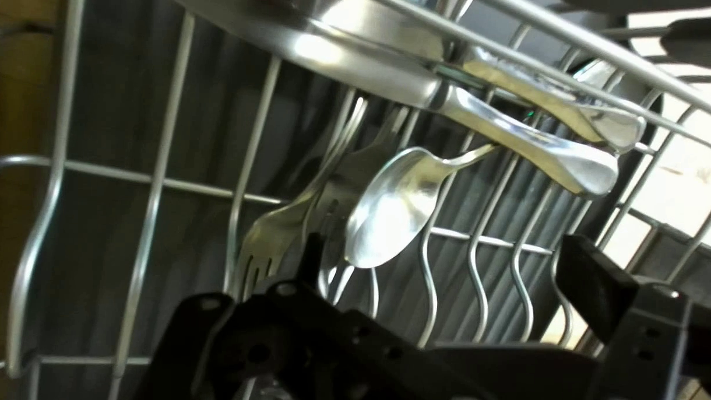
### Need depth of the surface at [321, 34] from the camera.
approx. 6 inches

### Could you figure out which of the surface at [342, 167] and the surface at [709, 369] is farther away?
the surface at [342, 167]

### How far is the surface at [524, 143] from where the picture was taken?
approx. 8 inches

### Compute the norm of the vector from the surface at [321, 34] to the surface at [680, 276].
approx. 9 inches

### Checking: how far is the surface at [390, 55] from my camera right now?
approx. 6 inches

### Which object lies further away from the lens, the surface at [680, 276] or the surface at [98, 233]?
the surface at [680, 276]

